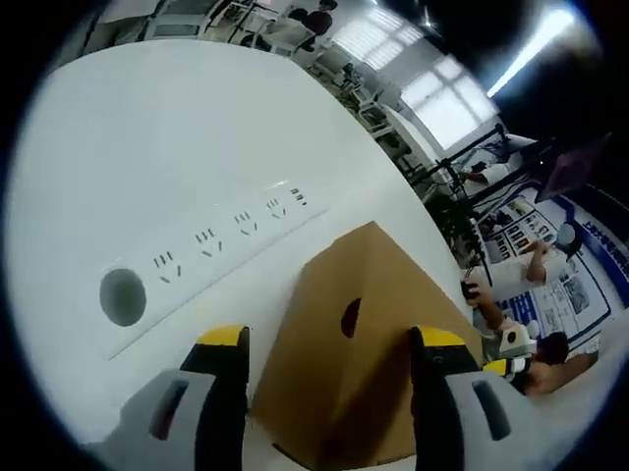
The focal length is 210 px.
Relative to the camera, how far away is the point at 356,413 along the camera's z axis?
0.215 feet

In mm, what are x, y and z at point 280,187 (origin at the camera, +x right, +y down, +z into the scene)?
(-56, -60, 241)

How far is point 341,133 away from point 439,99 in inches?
181.20

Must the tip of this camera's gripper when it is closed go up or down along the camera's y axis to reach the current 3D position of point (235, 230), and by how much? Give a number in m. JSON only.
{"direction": "up", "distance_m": 0.057}

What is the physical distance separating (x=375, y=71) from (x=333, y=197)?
4.584 meters

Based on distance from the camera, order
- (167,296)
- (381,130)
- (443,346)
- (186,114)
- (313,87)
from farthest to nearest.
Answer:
(381,130) > (313,87) > (186,114) > (167,296) > (443,346)

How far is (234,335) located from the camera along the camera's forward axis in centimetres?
9.2

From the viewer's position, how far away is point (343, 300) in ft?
0.375

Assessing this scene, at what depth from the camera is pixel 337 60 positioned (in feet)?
9.375

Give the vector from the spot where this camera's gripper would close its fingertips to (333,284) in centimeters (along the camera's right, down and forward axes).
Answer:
(0.7, -1.9, 1.1)

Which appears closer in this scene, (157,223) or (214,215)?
(157,223)

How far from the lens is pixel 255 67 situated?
0.365 metres

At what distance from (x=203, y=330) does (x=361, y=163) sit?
0.429 meters

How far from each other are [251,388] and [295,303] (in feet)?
0.273

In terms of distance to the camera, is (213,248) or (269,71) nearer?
(213,248)

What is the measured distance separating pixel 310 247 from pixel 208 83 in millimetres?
330

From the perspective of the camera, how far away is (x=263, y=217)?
0.674ft

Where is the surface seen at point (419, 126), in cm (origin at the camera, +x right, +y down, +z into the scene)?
(202.0, -243.8, 371.7)

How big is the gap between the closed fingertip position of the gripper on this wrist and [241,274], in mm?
83

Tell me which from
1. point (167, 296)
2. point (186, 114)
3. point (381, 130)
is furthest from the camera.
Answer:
point (381, 130)

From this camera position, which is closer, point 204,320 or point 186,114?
point 204,320

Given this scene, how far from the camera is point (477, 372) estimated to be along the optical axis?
0.176 feet

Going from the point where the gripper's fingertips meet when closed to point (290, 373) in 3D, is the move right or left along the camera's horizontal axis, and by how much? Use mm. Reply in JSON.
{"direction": "left", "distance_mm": 20}

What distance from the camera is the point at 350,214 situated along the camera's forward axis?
0.313m

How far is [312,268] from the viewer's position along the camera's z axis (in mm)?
185

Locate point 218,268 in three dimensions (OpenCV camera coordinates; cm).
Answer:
(-8.9, 2.6, 15.2)

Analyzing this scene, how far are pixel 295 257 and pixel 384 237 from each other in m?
0.100
